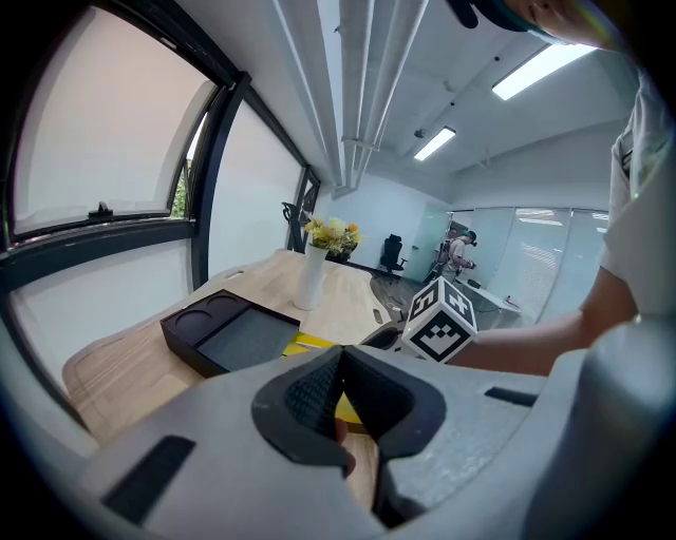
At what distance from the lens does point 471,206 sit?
3.064 m

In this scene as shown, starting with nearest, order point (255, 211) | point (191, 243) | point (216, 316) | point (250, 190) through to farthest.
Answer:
point (216, 316)
point (191, 243)
point (250, 190)
point (255, 211)

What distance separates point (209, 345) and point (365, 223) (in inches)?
164.55

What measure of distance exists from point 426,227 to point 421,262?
0.980m

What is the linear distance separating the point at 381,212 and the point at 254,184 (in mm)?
3480

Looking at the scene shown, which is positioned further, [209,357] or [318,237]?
[318,237]

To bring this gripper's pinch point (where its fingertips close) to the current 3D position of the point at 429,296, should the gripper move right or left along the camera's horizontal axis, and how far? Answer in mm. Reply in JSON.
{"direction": "right", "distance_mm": 108}

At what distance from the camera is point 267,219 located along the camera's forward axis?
1.604 metres

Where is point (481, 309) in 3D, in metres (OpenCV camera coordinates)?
(2.334, 0.683, 2.066)

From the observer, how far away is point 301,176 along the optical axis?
221.2 centimetres

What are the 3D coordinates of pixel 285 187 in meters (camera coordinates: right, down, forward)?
(-0.659, -1.012, 1.814)

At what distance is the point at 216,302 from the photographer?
349mm

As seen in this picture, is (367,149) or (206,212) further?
(367,149)

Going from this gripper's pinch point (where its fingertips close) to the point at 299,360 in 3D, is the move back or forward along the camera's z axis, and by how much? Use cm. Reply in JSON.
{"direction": "back", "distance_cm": 2.6}

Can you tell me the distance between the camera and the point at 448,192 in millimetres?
3770

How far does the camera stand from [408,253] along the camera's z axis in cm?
421.7

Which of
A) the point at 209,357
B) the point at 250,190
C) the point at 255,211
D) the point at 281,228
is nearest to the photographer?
the point at 209,357

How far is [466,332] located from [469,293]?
3143 millimetres

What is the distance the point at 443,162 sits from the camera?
329.8 centimetres

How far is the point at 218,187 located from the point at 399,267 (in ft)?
13.745

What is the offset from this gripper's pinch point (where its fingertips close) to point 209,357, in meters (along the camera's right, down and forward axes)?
(-0.241, 0.108, 0.111)

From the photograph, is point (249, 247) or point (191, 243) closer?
point (191, 243)

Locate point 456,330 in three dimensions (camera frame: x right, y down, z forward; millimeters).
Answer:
(131, 69, 147)

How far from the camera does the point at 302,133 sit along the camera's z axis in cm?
121.3

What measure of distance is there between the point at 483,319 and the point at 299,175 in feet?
12.114

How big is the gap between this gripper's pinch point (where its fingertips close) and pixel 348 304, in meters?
0.623

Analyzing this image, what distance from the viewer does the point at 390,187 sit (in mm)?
3841
